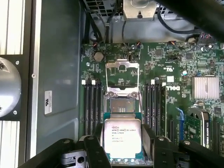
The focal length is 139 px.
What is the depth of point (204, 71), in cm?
26.6
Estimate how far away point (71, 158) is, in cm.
9.6
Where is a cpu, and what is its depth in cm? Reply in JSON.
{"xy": [123, 138], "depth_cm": 14.9}
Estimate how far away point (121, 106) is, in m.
0.278
